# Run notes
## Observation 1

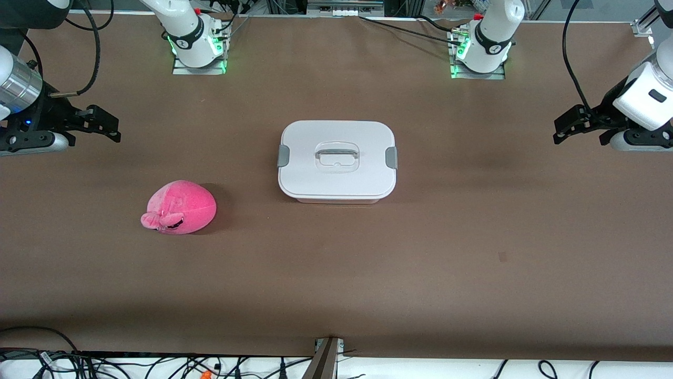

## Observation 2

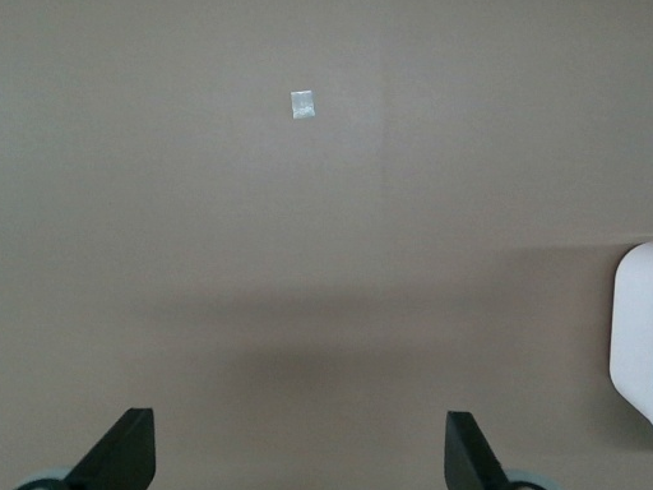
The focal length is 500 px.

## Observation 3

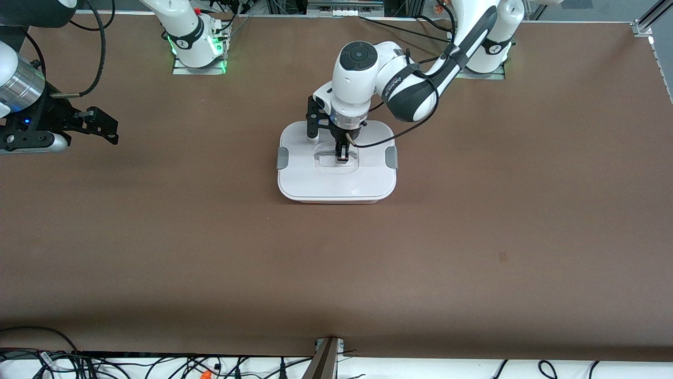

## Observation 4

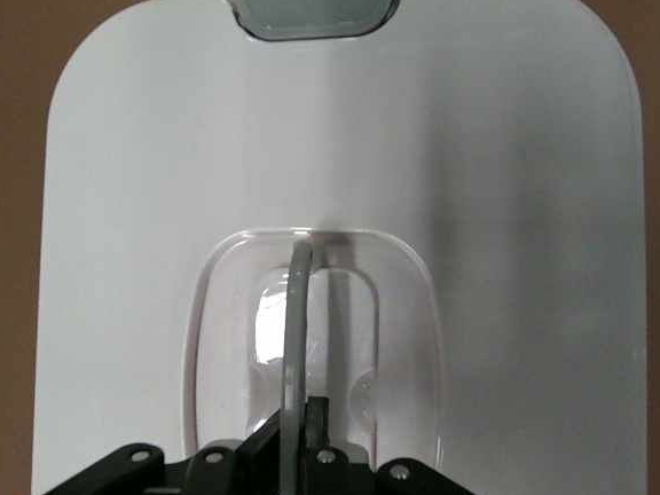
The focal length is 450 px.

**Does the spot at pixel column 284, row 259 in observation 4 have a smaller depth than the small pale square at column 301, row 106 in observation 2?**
yes

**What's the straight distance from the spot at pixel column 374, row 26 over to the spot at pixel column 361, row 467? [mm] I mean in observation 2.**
524 mm

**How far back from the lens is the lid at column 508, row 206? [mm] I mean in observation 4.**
194 mm

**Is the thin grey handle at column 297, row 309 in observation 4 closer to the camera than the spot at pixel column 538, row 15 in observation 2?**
yes

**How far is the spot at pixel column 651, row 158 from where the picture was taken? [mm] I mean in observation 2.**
563 mm

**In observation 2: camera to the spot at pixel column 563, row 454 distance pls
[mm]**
609 mm

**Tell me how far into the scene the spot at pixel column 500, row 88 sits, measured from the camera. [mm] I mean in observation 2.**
555 mm

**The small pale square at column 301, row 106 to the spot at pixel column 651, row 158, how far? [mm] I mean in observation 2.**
410 mm

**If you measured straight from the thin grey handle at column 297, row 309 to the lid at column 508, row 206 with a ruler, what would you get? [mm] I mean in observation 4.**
103 mm

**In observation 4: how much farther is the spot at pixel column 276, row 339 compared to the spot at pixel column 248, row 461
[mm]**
87 mm

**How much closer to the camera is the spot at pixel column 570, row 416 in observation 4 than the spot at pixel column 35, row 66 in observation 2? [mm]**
373 mm

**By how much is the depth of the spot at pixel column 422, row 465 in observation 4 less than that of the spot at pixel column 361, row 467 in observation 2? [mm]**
501 mm

